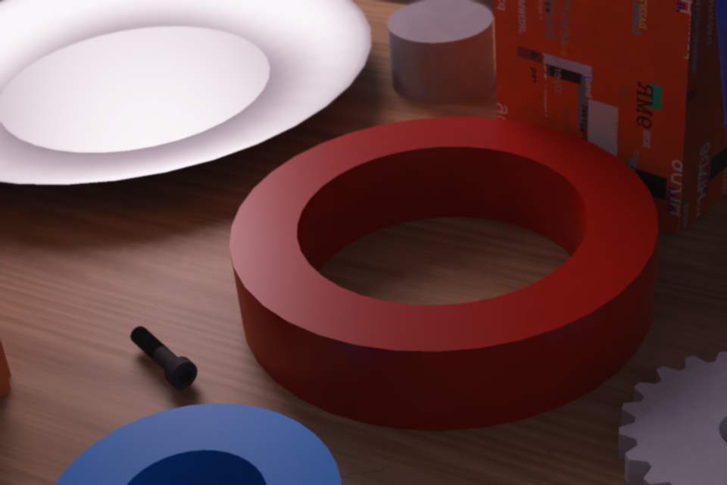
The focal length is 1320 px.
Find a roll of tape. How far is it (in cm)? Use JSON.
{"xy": [450, 344], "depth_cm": 30.1}
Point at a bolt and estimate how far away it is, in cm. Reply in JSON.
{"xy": [165, 358], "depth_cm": 33.5}
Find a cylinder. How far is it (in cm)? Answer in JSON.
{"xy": [441, 51], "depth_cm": 43.8}
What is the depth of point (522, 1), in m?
0.370
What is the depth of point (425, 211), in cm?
38.9
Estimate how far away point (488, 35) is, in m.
0.445
